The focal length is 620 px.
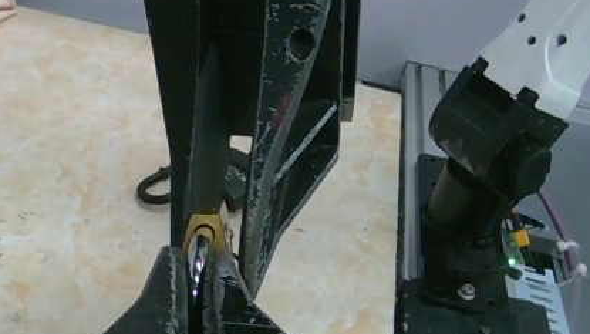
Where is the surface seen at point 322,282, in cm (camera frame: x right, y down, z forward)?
(2.0, 9.3, 50.1)

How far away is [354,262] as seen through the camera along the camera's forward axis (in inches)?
20.75

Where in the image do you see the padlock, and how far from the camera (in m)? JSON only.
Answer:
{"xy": [208, 228], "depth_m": 0.158}

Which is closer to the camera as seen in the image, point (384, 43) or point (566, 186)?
point (566, 186)

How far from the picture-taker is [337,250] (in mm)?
533

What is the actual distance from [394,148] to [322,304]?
9.62 inches

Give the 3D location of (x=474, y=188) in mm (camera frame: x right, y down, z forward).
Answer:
(142, 18, 525)

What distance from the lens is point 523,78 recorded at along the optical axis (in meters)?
0.471

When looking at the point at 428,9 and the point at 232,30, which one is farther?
the point at 428,9

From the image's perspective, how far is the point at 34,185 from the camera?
1.678 ft

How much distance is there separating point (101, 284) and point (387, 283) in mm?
230

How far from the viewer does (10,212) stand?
1.578ft

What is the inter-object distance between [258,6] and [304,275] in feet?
1.112

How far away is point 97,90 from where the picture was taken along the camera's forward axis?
0.647 metres

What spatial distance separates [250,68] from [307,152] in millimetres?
46

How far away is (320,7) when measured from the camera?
0.182 meters

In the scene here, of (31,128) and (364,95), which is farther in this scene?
(364,95)

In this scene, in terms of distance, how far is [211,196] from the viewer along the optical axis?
0.202 m
